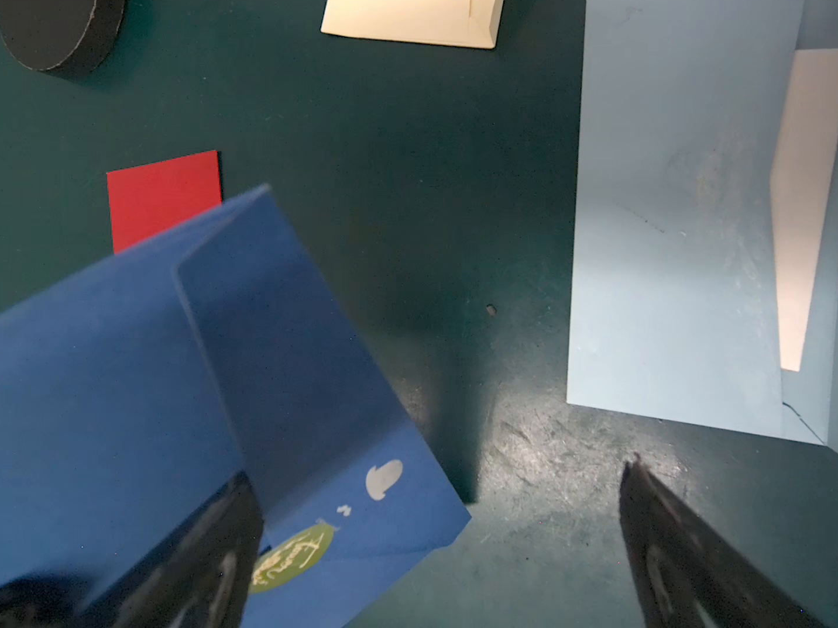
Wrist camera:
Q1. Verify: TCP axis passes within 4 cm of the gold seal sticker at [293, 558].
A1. No

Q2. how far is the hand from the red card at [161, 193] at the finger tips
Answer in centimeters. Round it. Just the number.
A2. 30

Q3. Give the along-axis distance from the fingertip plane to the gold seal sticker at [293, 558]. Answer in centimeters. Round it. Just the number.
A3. 1

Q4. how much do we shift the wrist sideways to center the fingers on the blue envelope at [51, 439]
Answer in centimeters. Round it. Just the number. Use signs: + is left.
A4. 7

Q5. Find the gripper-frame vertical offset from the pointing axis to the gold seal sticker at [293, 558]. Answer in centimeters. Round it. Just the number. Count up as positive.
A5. -4

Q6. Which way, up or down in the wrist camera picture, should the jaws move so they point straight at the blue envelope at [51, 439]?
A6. up

